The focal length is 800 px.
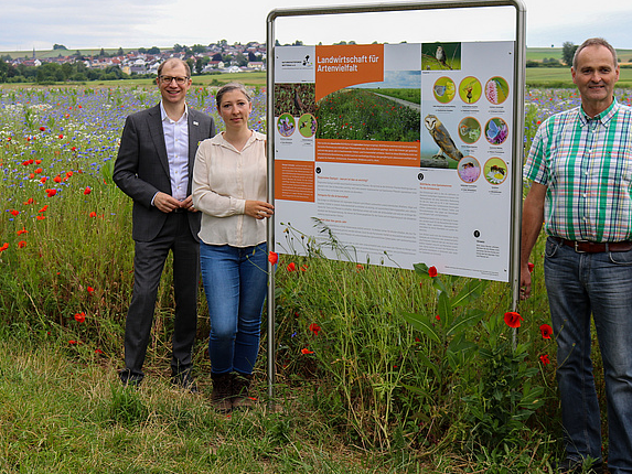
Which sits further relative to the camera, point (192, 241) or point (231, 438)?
point (192, 241)

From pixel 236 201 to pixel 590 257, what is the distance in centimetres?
207

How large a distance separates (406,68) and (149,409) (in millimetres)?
2478

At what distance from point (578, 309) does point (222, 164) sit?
224cm

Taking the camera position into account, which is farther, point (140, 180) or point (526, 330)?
point (140, 180)

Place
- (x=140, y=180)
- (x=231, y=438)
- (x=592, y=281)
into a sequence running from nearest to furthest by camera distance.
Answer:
(x=592, y=281), (x=231, y=438), (x=140, y=180)

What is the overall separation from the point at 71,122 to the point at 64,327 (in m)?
7.11

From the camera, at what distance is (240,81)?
5.18 metres

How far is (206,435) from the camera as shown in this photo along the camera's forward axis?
448cm

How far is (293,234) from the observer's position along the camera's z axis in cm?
483

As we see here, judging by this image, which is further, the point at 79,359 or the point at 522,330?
the point at 79,359

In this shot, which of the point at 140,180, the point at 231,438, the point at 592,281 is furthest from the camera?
the point at 140,180

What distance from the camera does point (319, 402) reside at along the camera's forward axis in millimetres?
4666

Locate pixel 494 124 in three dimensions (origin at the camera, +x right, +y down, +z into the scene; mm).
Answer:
(881, -558, 3964)

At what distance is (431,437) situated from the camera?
4.30m

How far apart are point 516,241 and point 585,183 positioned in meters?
0.45

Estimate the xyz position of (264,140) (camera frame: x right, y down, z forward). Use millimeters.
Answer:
(-325, -605, 4999)

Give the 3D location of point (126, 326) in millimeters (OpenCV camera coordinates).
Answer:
(-1303, 617, 5449)

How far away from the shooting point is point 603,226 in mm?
3668

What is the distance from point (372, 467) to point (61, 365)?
2605mm

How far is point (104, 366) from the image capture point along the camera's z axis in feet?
19.0

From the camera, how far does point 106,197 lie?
7.30 metres

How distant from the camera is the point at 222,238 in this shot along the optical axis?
485cm
